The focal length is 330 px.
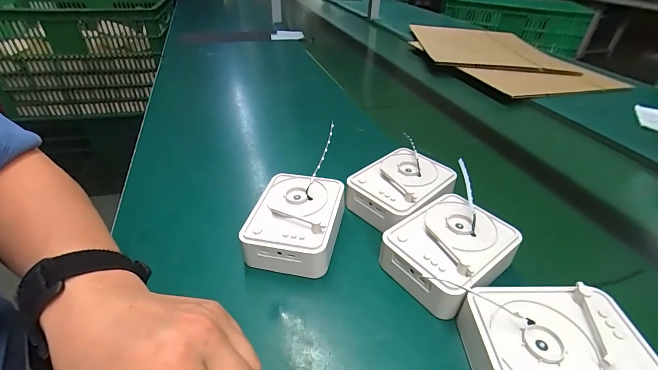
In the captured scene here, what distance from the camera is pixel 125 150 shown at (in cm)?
146.5

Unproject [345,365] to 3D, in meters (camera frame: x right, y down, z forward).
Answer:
(0.014, 0.157, 0.284)

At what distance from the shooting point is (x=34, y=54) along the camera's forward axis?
1.205 m

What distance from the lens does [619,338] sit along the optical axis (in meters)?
0.257

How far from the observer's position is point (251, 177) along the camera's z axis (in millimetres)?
1819

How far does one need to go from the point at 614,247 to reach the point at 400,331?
311 millimetres

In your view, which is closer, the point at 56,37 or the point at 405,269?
the point at 405,269

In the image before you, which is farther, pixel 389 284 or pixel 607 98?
pixel 607 98

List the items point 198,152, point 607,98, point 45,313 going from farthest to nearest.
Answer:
point 198,152 → point 607,98 → point 45,313

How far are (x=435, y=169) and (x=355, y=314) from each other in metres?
0.218

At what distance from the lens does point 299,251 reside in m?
0.335

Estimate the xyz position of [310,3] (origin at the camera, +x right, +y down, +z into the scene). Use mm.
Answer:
(-136, -1340, 2415)

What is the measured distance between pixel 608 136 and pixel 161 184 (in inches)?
75.83

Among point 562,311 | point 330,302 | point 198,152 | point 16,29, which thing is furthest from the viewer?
point 198,152

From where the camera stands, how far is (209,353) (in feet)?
0.603

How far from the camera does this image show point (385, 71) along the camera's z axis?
1.019 m

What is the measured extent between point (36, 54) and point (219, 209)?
1.029m

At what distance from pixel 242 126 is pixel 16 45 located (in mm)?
887

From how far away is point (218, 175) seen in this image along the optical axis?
1813 millimetres

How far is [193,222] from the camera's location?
1888 millimetres

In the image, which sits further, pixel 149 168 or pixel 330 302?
pixel 149 168

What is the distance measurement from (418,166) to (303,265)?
8.10 inches

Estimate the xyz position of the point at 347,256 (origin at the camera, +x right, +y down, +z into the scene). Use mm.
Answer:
(22, 84, 385)
